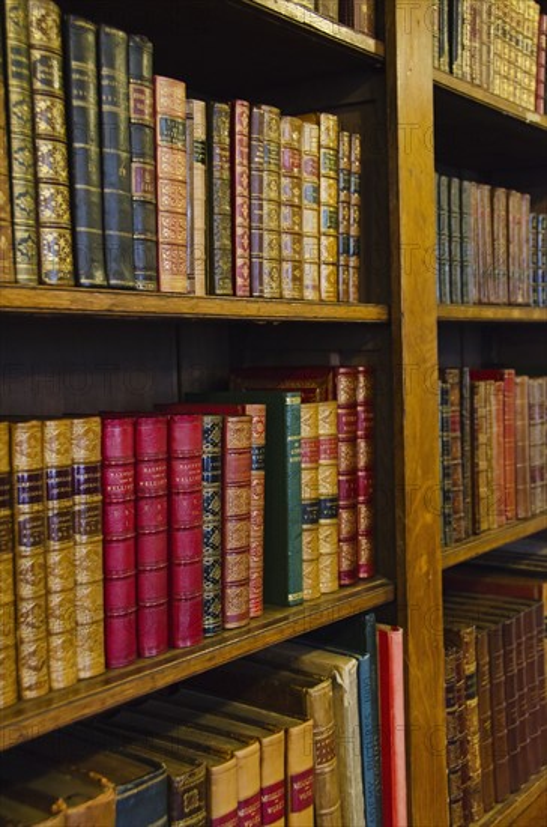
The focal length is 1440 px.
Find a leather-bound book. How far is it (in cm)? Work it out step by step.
Position in the image: (29, 555)
Endpoints: (26, 423), (35, 696)
Span in pixels = √((35 − 26)² + (696 − 423)²) = 273 px
Actual span ≈ 24.1 cm
Depth = focal length × actual span / span in pixels = 1440 × 24.1 / 273 = 127.1 cm
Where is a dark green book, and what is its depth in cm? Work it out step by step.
Position in the image: (278, 490)
Endpoints: (265, 391), (292, 605)
Span in pixels = √((292 − 265)² + (605 − 391)²) = 216 px
Actual span ≈ 22.7 cm
Depth = focal length × actual span / span in pixels = 1440 × 22.7 / 216 = 151.3 cm
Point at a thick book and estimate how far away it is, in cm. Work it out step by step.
Position in the image: (86, 151)
Endpoints: (80, 18), (92, 286)
Span in pixels = √((92 − 80)² + (286 − 18)²) = 268 px
Actual span ≈ 24.2 cm
Depth = focal length × actual span / span in pixels = 1440 × 24.2 / 268 = 130.0 cm
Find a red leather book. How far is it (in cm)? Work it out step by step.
Position in the image: (187, 528)
Endpoints: (184, 414), (187, 645)
Span in pixels = √((187 − 184)² + (645 − 414)²) = 231 px
Actual span ≈ 22.3 cm
Depth = focal length × actual span / span in pixels = 1440 × 22.3 / 231 = 139.0 cm
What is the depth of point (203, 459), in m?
1.42
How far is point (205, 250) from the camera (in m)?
1.45
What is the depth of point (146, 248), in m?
1.36
